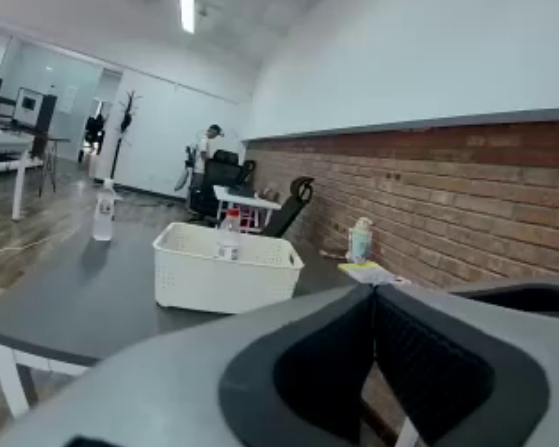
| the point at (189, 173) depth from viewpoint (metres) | 4.76 |
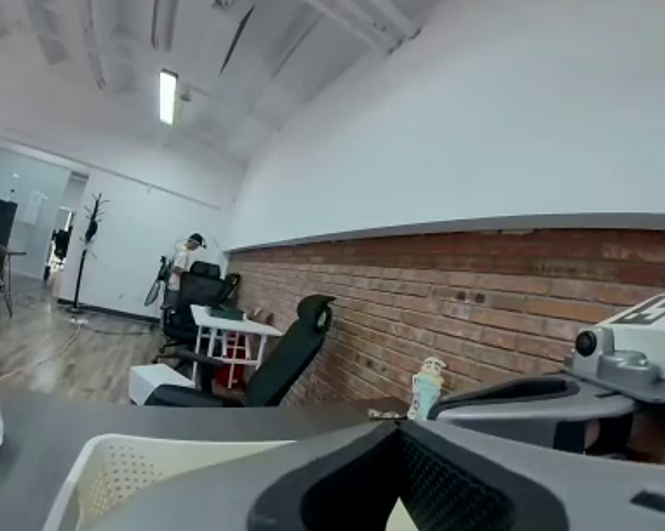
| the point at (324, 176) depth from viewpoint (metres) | 1.75 |
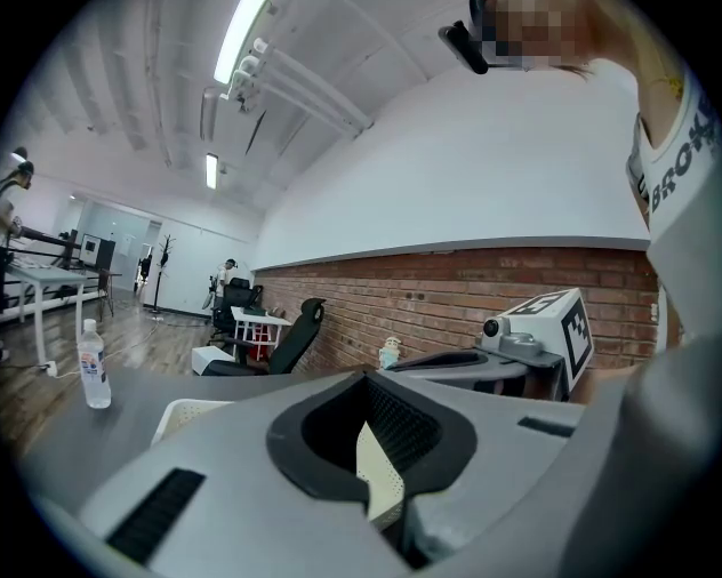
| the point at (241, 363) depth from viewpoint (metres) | 1.17 |
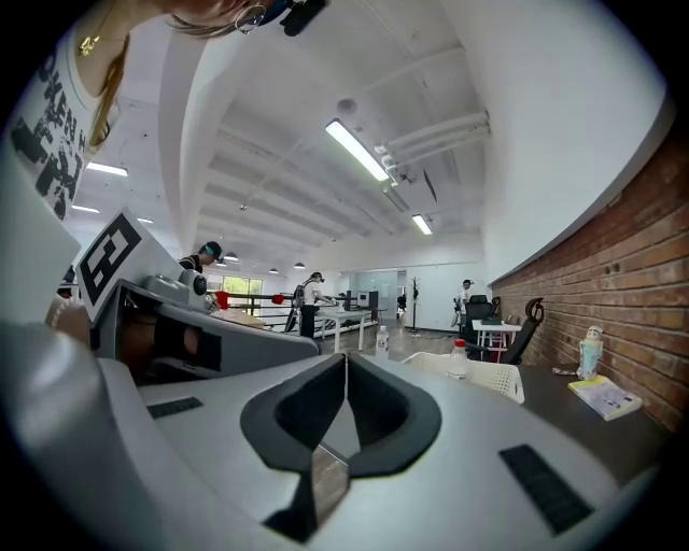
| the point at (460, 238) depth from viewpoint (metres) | 4.38 |
